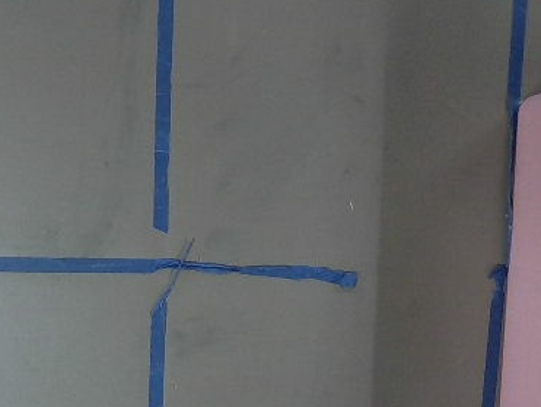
Input: What is the distance between the camera and the point at (x=201, y=117) in millimetres? Leave out the unit.
Output: 440
Input: Give me the range from the camera to the point at (x=476, y=206). [millimetres] Leave out the unit.
Output: 480
Input: Give an estimate of the distance between the point at (x=527, y=5) and the point at (x=512, y=291). [millimetres] Leave out the unit.
Output: 192
